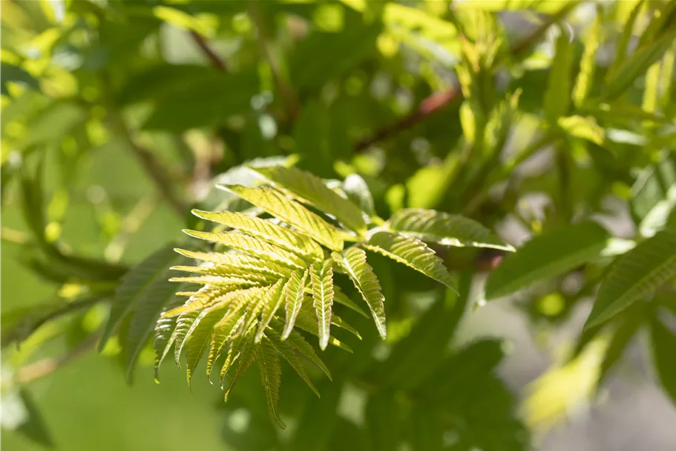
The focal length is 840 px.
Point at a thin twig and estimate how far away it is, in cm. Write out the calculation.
Location: (414, 117)
Edge pixels: (355, 149), (460, 90)
Size in pixels = √((460 - 355)² + (149 - 90)²) = 120 px
True size ≈ 6.5 cm
Depth = focal length · true size / size in pixels = 840 · 6.5 / 120 = 45.5 cm
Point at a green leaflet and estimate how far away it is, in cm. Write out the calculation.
Location: (266, 232)
Edge pixels: (194, 209), (323, 252)
Size in pixels = √((323 - 194)² + (252 - 209)²) = 136 px
True size ≈ 4.6 cm
Depth = focal length · true size / size in pixels = 840 · 4.6 / 136 = 28.4 cm
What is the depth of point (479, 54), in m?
0.35
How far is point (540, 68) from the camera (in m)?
0.41
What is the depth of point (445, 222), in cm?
30.7
